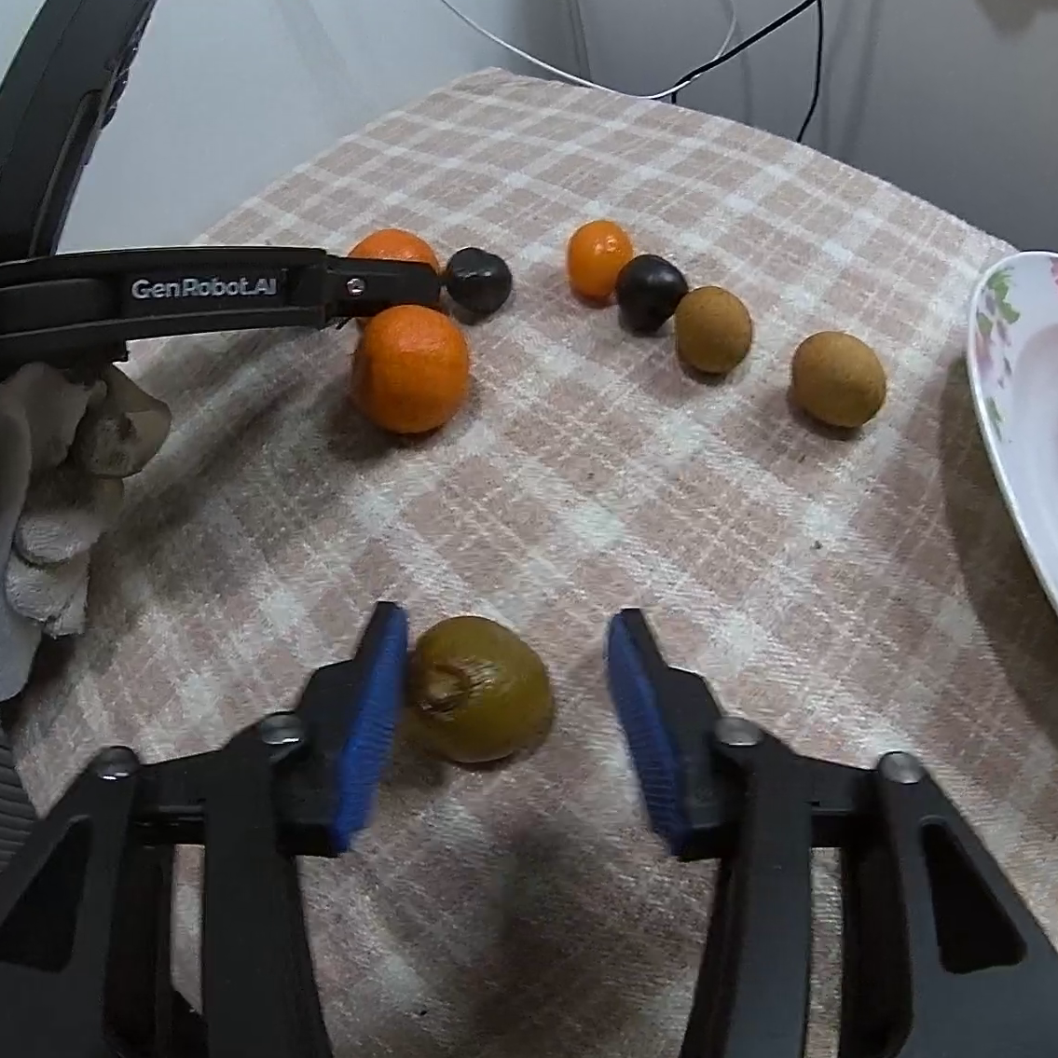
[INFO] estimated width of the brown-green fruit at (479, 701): 29 mm.
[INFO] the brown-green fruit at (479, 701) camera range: 101 mm.
